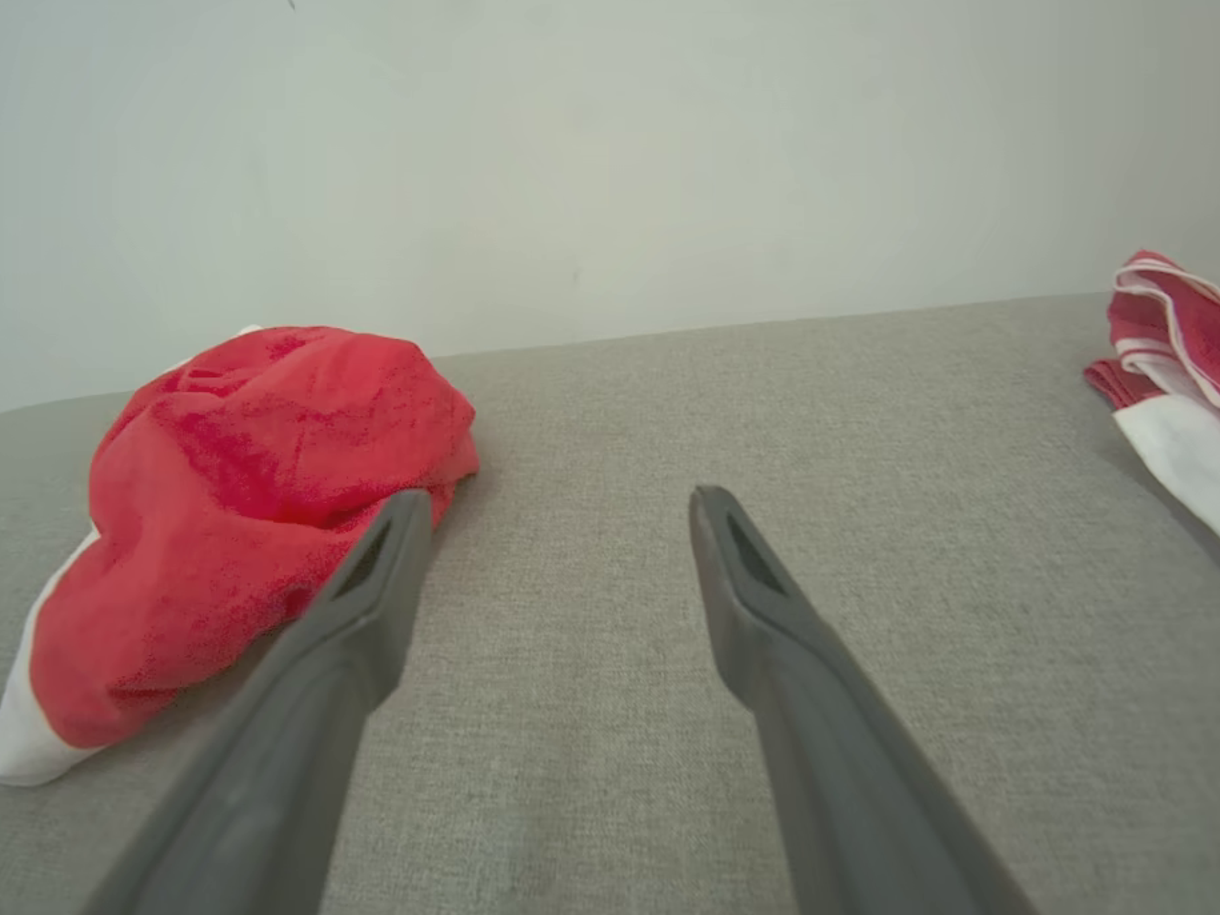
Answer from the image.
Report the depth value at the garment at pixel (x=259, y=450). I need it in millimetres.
221 mm
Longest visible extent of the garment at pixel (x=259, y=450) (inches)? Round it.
6 in
